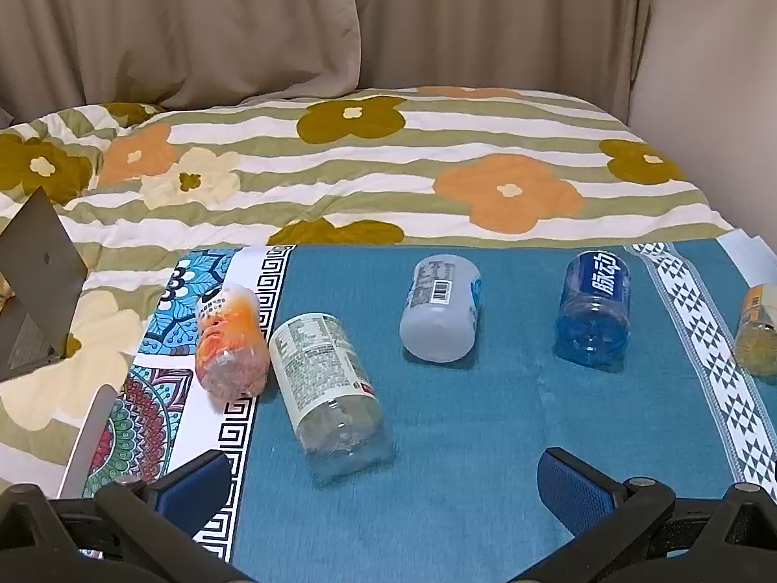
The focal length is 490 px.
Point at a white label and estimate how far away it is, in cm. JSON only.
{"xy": [315, 363], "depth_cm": 32.4}
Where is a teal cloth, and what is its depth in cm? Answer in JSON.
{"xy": [456, 512], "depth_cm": 31.2}
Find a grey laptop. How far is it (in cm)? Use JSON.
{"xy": [34, 254], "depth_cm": 62.2}
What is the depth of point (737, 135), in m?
0.83
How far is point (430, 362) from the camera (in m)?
0.40
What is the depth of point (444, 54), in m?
1.28
